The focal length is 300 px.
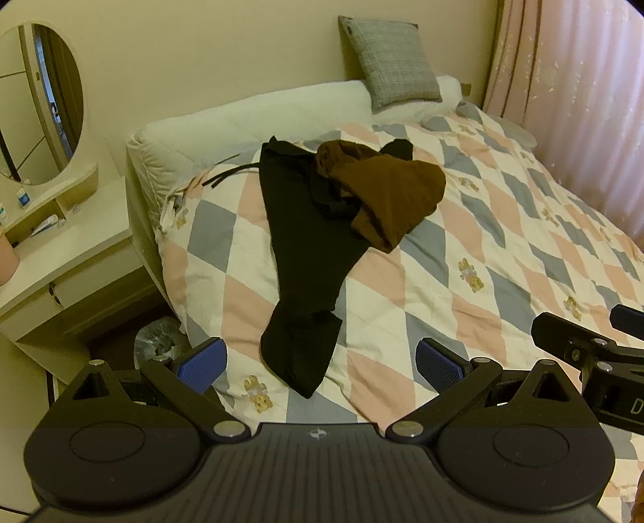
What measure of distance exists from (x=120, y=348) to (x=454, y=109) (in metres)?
1.887

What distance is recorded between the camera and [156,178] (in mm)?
758

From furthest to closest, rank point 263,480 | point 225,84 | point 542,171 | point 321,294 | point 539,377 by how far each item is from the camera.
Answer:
point 542,171, point 225,84, point 321,294, point 539,377, point 263,480

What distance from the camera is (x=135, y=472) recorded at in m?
0.041

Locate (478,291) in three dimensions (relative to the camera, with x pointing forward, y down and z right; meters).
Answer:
(0.613, 0.035, 0.358)

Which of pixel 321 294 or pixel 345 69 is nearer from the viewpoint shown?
pixel 321 294

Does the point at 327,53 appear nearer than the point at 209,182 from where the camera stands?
No

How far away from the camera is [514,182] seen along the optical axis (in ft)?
2.775

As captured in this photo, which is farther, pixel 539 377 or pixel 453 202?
pixel 453 202

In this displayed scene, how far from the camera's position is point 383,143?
861 mm

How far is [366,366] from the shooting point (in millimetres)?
520

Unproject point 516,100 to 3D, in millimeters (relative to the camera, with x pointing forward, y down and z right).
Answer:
(1348, -1091, 1233)

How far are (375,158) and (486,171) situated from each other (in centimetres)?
45.9

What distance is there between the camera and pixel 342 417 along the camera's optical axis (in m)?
0.466

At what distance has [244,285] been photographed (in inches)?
22.77

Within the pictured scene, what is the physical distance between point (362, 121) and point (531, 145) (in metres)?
1.116

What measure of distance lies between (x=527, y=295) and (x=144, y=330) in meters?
1.328

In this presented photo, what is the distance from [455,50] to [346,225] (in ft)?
4.634

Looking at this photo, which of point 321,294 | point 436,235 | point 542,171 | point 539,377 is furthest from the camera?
point 542,171

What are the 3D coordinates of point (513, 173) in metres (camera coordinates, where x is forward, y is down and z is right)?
(0.870, -0.364, 0.692)

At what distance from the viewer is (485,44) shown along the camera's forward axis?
1221 millimetres

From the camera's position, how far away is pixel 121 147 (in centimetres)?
73.8

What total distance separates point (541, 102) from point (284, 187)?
1715 mm
